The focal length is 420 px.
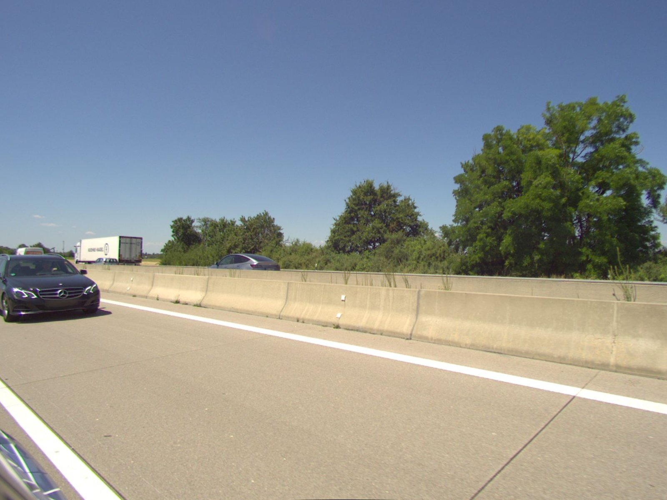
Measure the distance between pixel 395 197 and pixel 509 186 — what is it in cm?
1764

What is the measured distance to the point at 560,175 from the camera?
88.7 feet

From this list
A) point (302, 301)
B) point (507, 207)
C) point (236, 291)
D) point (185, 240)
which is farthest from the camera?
point (185, 240)

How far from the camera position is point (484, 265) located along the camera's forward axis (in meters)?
32.0

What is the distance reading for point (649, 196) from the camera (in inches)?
1024

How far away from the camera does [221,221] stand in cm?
7036

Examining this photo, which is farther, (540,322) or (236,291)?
(236,291)

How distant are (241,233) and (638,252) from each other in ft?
151

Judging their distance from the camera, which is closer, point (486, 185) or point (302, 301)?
point (302, 301)

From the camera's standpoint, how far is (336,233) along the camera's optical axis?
48.4 m

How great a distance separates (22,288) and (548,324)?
13.4 m

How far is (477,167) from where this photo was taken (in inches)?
1251

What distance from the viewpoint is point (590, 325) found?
5369 mm

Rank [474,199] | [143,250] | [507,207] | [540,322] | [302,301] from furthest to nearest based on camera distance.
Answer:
[143,250], [474,199], [507,207], [302,301], [540,322]

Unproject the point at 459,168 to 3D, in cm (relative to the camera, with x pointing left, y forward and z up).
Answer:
(-1155, 3762, 727)

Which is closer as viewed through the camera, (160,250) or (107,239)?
(107,239)

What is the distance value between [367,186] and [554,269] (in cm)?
2226

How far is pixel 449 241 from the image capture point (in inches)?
1254

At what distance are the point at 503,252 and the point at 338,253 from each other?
64.3 ft

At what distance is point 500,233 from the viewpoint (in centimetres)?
3147

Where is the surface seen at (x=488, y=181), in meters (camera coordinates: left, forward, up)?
(-11.90, 31.40, 5.08)

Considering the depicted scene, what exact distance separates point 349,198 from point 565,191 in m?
26.4

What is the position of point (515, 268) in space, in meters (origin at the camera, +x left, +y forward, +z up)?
(-12.99, 29.25, -1.30)
